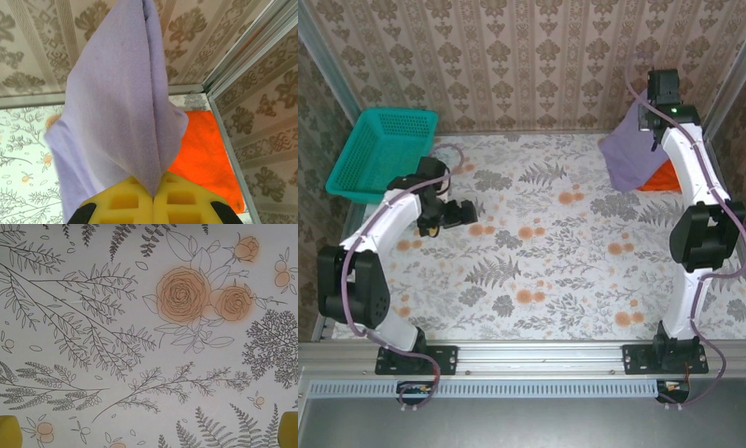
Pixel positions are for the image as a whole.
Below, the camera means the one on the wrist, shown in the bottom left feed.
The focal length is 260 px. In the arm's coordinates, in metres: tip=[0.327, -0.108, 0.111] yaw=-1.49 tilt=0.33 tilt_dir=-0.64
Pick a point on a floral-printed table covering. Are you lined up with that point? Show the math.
Floral-printed table covering: pixel (129, 303)
Where the gripper would land: (118, 351)
Gap right in the picture ≈ 0.008 m
Gap up in the picture ≈ 0.033 m
Picture right, in the arm's axes = (cos(yaw), sin(yaw)) = (cos(-1.49), sin(-1.49)) = (0.081, -0.997)
Picture up, in the arm's axes = (-sin(yaw), cos(yaw)) = (0.997, 0.081)
Move = gap right · picture right + gap up · picture up = 0.008 · (0.081, -0.997) + 0.033 · (0.997, 0.081) = (0.034, -0.005) m
Goal = tip + move = (0.327, -0.108) + (0.034, -0.005) = (0.361, -0.113) m
Length of the move = √(0.034² + (-0.005)²) = 0.034 m
Lined up (within 0.02 m)? 0.034 ≥ 0.02, so no
